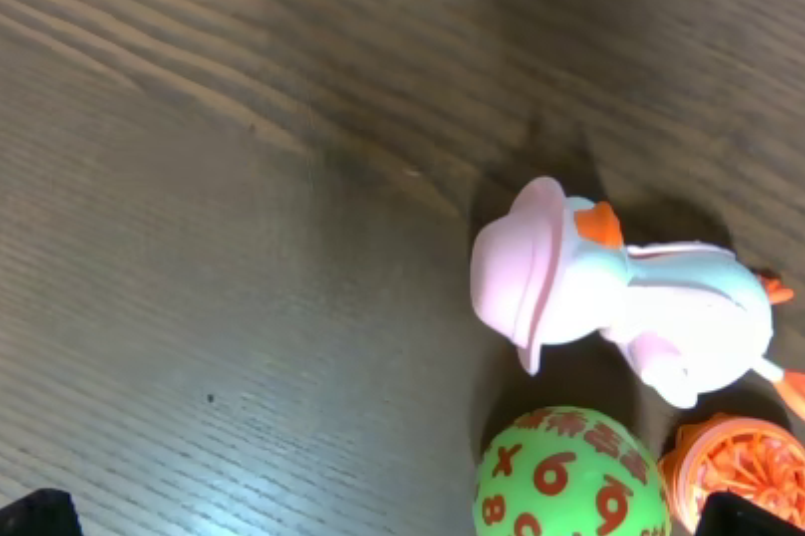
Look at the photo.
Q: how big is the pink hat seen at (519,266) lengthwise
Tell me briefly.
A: I make the pink hat seen at (519,266) about 2.2 in.
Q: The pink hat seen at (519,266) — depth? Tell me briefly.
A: The pink hat seen at (519,266) sits about 8.5 in away.
